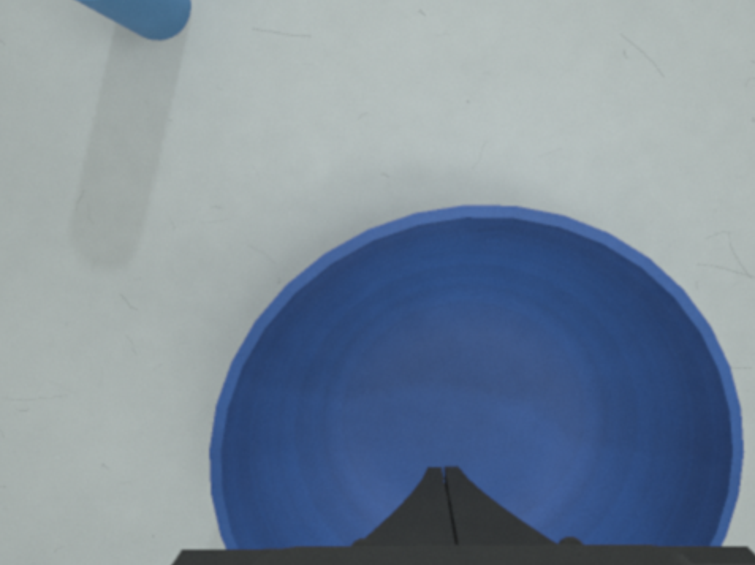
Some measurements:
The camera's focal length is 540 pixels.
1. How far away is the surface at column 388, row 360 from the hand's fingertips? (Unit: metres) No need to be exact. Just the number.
0.04
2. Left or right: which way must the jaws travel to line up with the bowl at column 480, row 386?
right
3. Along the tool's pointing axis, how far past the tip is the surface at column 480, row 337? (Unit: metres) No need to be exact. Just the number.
0.02
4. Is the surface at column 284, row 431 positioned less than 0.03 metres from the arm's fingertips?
No.
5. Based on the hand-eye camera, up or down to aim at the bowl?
up
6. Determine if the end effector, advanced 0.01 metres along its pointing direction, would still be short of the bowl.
Yes.
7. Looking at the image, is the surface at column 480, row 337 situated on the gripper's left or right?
right
